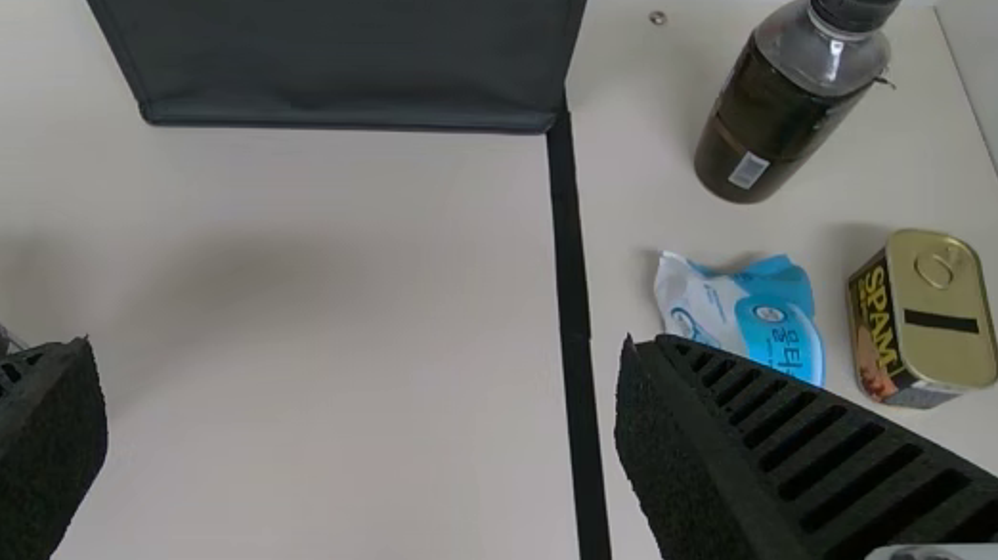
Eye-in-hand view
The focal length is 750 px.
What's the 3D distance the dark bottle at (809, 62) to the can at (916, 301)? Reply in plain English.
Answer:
About 15.4 cm, straight-line.
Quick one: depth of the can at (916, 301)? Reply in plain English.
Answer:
Close to 43.4 cm.
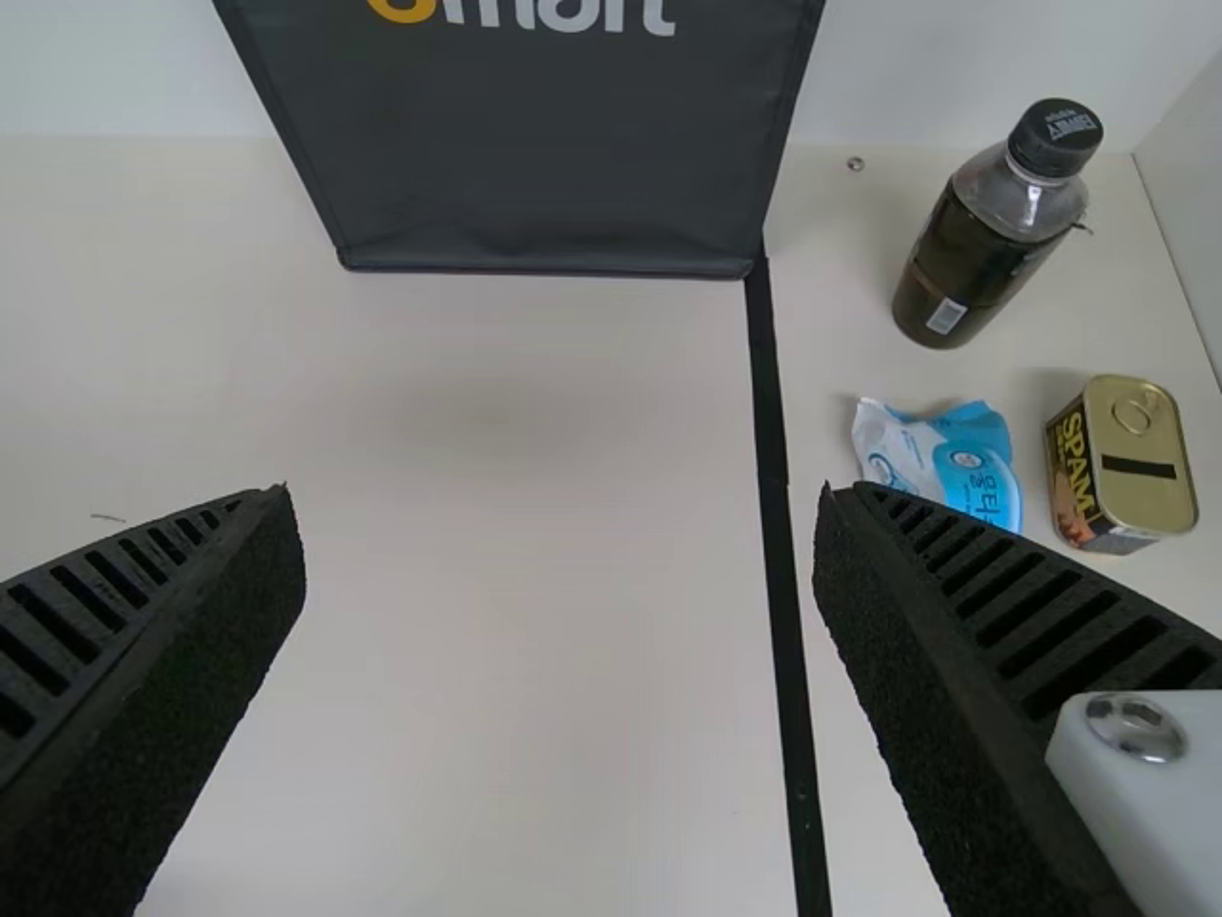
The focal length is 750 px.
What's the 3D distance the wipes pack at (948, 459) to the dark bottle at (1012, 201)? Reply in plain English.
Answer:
About 14.3 cm, straight-line.
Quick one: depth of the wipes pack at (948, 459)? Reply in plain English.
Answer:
Close to 41.3 cm.
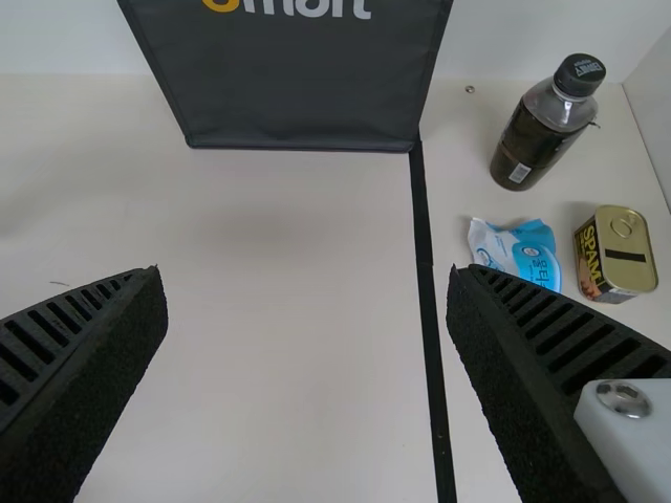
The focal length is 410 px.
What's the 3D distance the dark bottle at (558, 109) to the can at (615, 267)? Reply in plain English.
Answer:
About 17.3 cm, straight-line.
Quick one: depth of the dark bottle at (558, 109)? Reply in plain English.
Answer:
Close to 40.0 cm.
